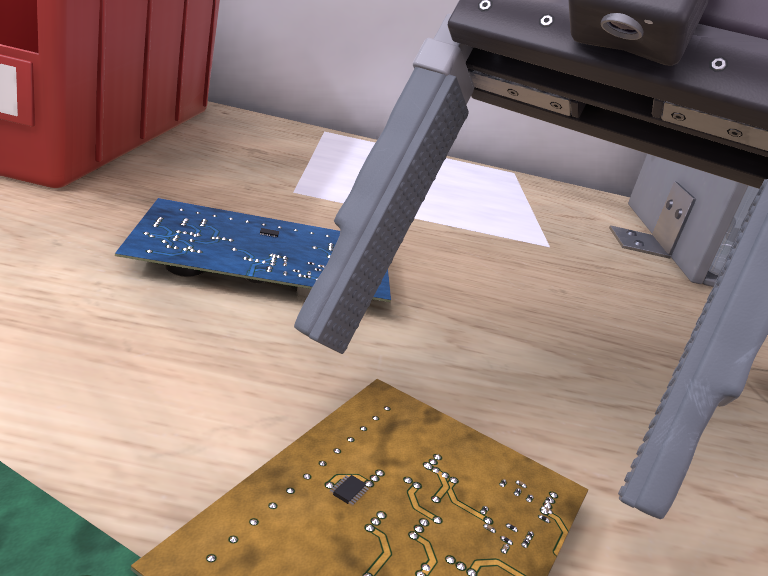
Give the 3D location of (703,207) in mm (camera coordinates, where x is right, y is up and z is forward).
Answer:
(208, 53, 436)

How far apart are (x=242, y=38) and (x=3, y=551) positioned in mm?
510

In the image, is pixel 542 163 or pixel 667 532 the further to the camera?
pixel 542 163

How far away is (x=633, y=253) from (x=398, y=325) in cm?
23.4

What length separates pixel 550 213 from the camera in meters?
0.504

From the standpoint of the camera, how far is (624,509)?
0.729ft

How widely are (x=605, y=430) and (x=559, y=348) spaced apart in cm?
6.0

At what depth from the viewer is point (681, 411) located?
172 millimetres

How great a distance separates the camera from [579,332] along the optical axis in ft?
1.095

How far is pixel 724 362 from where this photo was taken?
0.564ft

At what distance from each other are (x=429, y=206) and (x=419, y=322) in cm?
16.7

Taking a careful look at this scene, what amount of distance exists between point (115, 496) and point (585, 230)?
38.6 cm

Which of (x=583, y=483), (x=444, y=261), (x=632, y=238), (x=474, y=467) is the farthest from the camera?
(x=632, y=238)

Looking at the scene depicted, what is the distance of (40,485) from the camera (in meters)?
0.181

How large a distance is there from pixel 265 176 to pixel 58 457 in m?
0.281

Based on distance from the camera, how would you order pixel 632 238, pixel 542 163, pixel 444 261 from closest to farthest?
1. pixel 444 261
2. pixel 632 238
3. pixel 542 163

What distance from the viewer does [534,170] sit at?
0.608m

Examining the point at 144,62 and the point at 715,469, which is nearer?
the point at 715,469

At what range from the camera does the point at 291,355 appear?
262 mm

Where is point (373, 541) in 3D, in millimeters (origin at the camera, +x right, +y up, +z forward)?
(-3, -65, 172)

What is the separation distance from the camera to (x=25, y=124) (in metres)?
0.335

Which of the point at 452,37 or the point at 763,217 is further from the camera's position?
the point at 452,37

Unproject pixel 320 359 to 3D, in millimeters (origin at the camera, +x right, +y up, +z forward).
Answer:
(-25, -28, 264)
